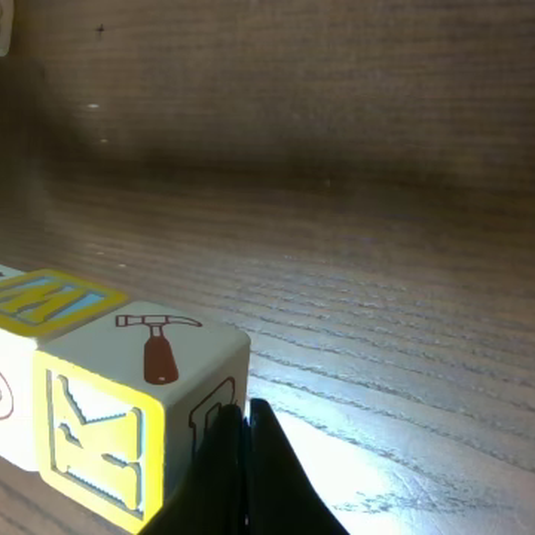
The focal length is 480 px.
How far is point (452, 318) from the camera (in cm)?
16.5
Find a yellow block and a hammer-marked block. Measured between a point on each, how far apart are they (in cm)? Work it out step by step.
Yellow block: pixel (104, 452), depth ~ 8.7 cm
Hammer-marked block: pixel (137, 376), depth ~ 8.5 cm
Difference in the image plane ~ 1.5 cm
Depth difference = 8.7 - 8.5 = 0.2 cm
Distance = sqrt(difference in the image plane**2 + depth difference**2) = sqrt(1.5**2 + 0.2**2) = 1.5 cm
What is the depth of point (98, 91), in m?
0.222
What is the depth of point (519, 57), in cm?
15.5
